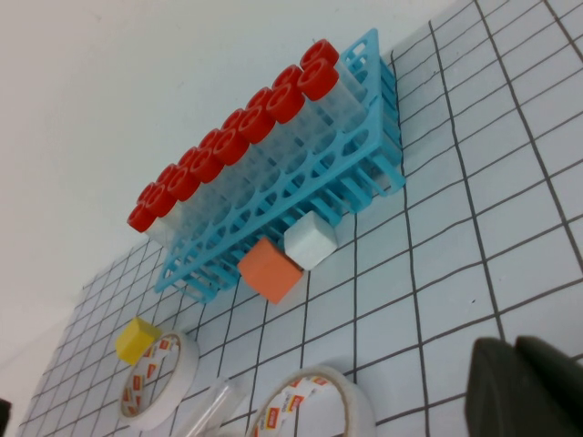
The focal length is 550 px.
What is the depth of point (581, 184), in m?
0.312
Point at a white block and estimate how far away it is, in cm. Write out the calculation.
Position in the image: (311, 240)
Edges: (291, 257), (329, 225)
Size in the image = √((329 - 291)² + (257 - 225)²) = 50 px
True size ≈ 4.2 cm
Distance = focal length × true size / size in the image = 550 × 4.2 / 50 = 46.2 cm
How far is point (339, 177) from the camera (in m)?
0.421
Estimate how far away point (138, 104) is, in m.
0.676
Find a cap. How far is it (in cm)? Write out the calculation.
Position in the image: (319, 77)
Edges: (304, 93), (331, 66)
Size in the image = √((331 - 304)² + (93 - 66)²) = 38 px
True size ≈ 2.8 cm
Distance = focal length × true size / size in the image = 550 × 2.8 / 38 = 40.5 cm
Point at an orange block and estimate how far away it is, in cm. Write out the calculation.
Position in the image: (268, 270)
Edges: (249, 253), (289, 290)
Size in the image = √((289 - 249)² + (290 - 253)²) = 54 px
True size ≈ 4.5 cm
Distance = focal length × true size / size in the image = 550 × 4.5 / 54 = 45.8 cm
